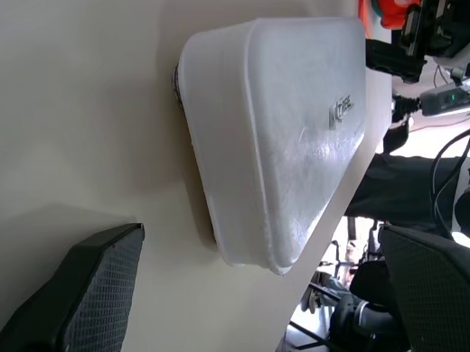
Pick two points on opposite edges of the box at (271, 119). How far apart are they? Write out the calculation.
True size: about 7.9 cm
Edge pixels: (270, 18), (274, 272)
Apparent size = sqrt((274 - 270)^2 + (272 - 18)^2) = 254 px
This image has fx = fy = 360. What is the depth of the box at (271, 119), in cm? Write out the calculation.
Distance = focal length * true size / apparent size = 360 * 7.9 / 254 = 11.2 cm
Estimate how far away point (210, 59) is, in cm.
9.6
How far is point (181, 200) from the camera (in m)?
0.126
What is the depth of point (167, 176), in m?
0.118
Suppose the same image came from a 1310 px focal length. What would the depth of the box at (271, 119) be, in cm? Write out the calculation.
Distance = focal length * true size / apparent size = 1310 * 7.9 / 254 = 40.7 cm
